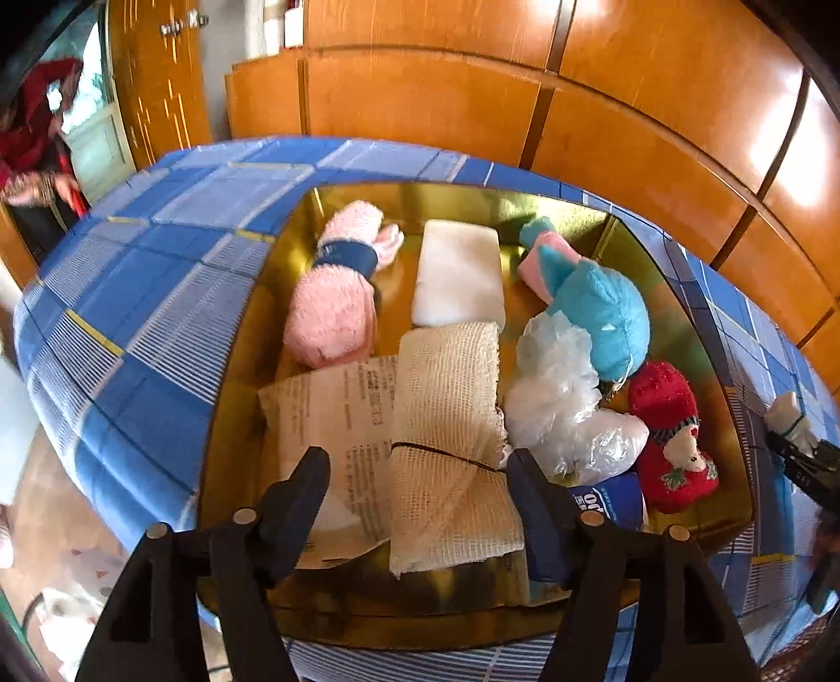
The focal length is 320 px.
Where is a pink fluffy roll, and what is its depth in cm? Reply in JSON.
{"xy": [336, 298], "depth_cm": 16.7}
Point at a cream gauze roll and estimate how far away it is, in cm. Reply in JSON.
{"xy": [445, 419], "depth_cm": 12.5}
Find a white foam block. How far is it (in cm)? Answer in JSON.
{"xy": [460, 273], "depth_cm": 20.5}
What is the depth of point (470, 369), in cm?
14.3
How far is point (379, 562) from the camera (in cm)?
12.9
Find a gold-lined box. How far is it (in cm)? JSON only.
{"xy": [237, 399], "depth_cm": 13.0}
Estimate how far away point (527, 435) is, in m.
0.151
